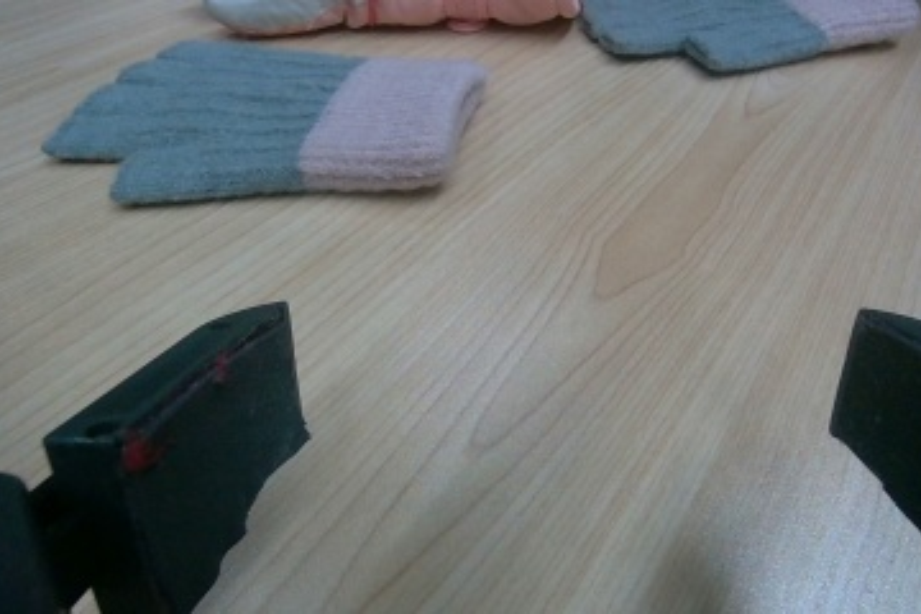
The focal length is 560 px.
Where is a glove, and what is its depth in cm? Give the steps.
Location: (228, 121)
Edge pixels: (56, 128), (478, 106)
Size in pixels = sqrt((478 - 56)^2 + (128 - 106)^2) = 423 px
True size: about 16.2 cm
Distance = focal length * true size / size in pixels = 560 * 16.2 / 423 = 21.4 cm
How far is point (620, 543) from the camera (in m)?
0.12
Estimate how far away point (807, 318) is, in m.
0.16
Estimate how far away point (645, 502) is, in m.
0.12
